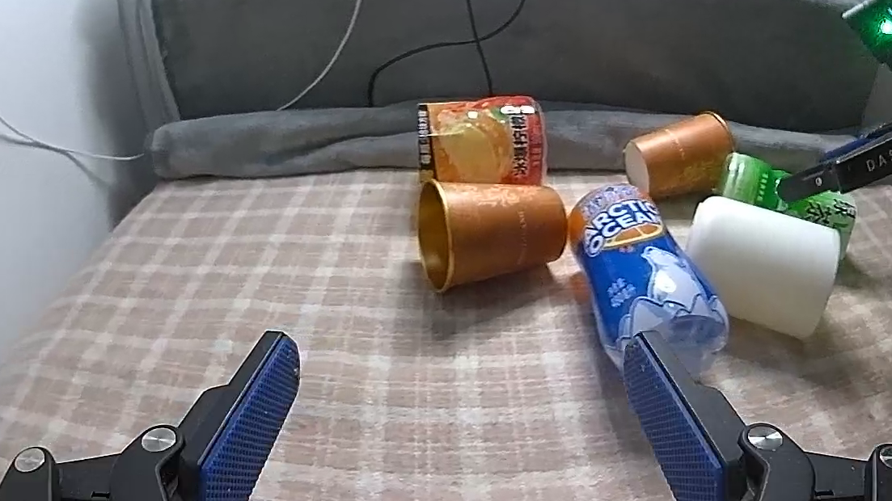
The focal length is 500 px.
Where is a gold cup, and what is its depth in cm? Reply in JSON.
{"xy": [473, 230], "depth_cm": 28.1}
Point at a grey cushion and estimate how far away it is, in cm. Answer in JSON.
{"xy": [622, 30], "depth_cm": 42.9}
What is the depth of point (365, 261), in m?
0.34
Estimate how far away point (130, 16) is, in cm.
41.3
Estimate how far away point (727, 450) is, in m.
0.07
